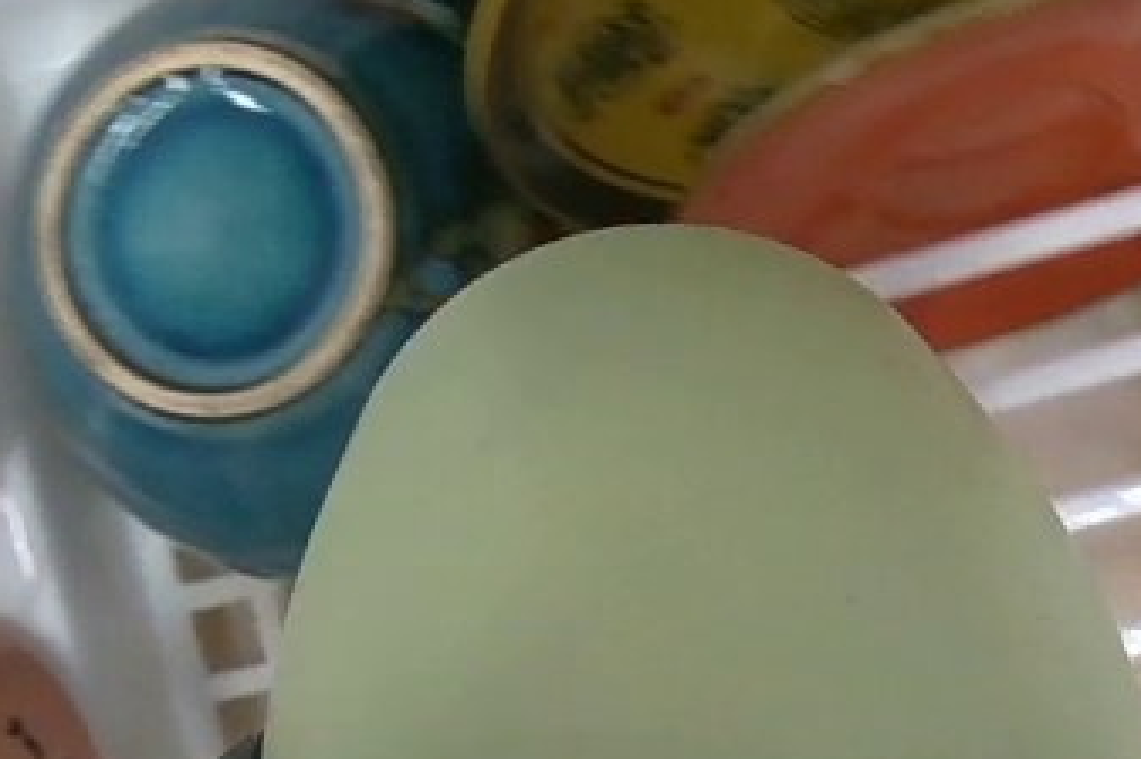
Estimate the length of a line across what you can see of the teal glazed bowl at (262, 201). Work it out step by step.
Real size: about 9.5 cm
Edges: (85, 463), (402, 7)
Apparent size = sqrt((402 - 85)^2 + (463 - 7)^2) = 555 px
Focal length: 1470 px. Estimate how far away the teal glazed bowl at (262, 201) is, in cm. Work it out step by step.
Distance = focal length * real size / apparent size = 1470 * 9.5 / 555 = 25.2 cm
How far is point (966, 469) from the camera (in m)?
0.113
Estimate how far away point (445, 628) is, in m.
0.098
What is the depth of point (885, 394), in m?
0.119
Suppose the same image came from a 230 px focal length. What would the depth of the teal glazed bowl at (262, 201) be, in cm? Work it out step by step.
Distance = focal length * real size / apparent size = 230 * 9.5 / 555 = 3.9 cm
